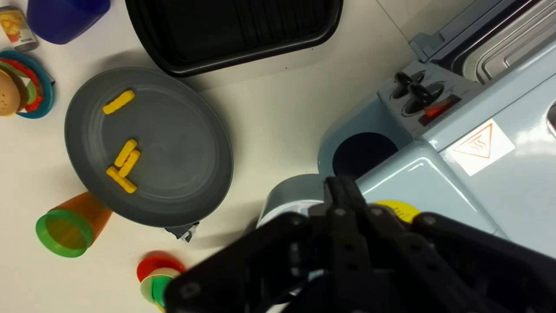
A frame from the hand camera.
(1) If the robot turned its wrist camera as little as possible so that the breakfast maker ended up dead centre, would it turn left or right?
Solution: right
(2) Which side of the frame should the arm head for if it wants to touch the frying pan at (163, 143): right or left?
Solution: left
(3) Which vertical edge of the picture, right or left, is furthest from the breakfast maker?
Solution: left
